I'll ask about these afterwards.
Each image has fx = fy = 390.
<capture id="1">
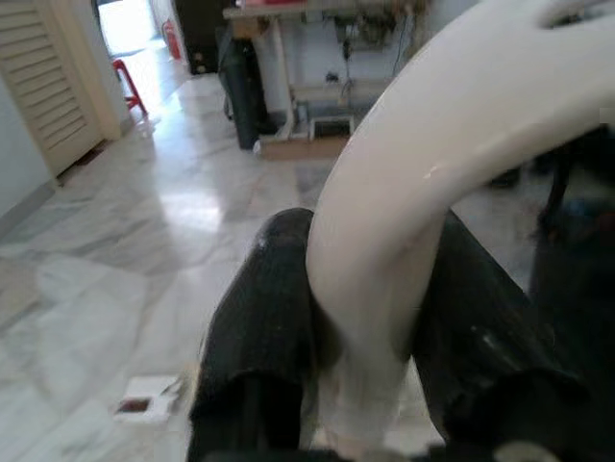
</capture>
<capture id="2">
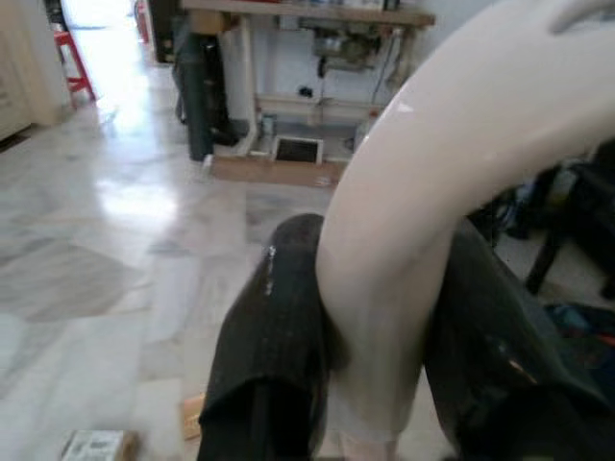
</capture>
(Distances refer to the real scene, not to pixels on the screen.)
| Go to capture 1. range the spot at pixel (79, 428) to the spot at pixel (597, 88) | 45.3 inches |
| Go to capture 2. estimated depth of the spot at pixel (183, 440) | 32.5 inches |
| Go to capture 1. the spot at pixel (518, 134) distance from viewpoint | 2.6 inches |
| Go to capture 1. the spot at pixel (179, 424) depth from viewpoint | 35.6 inches |
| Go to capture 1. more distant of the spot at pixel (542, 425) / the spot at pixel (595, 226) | the spot at pixel (595, 226) |
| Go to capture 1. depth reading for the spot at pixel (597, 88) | 2.4 inches |
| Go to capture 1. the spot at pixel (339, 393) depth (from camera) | 3.2 inches |
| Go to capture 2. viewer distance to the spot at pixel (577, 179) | 41.1 inches |
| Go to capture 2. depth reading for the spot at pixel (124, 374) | 36.8 inches |
